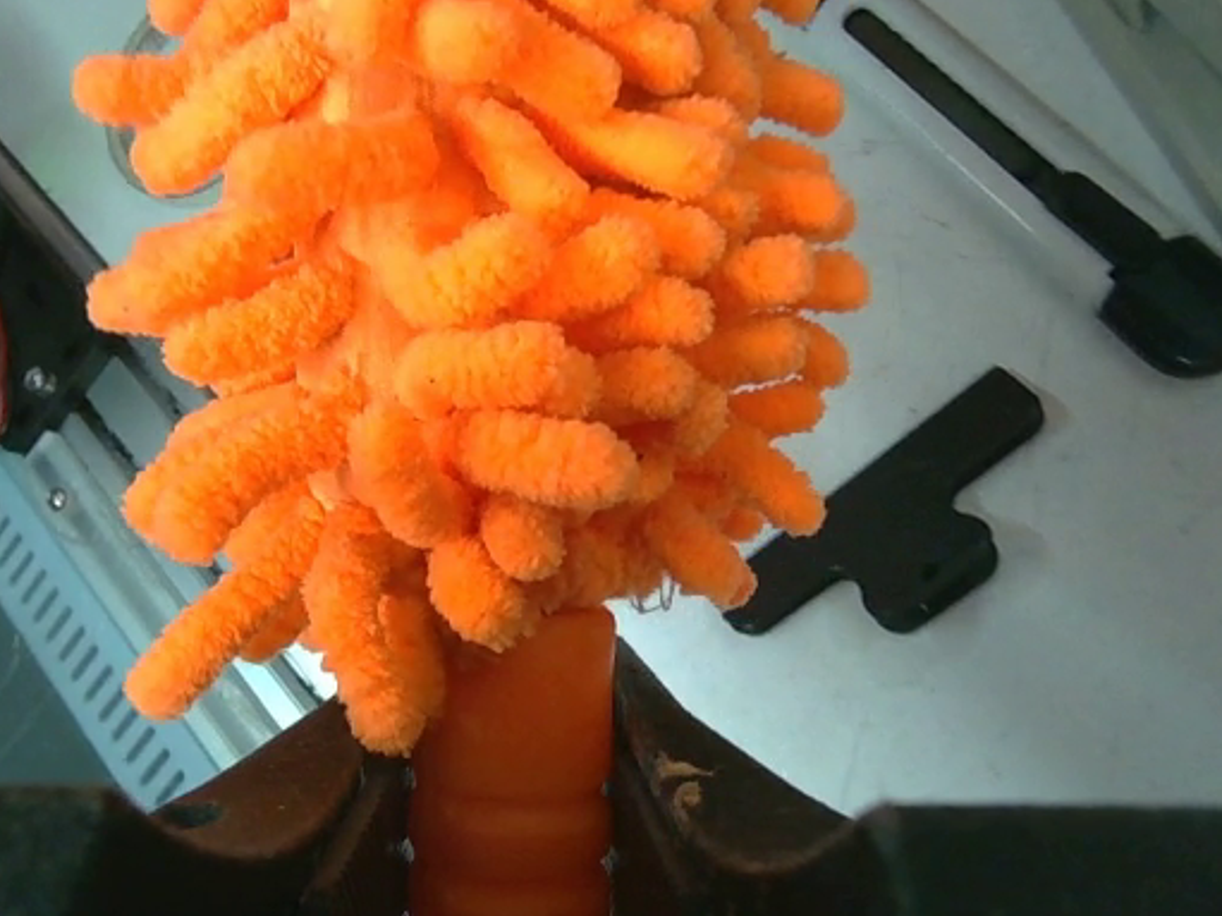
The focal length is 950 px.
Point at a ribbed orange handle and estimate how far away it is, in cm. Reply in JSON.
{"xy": [510, 809], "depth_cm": 9.8}
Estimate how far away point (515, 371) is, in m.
0.083
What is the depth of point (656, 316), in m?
0.091
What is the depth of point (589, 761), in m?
0.102
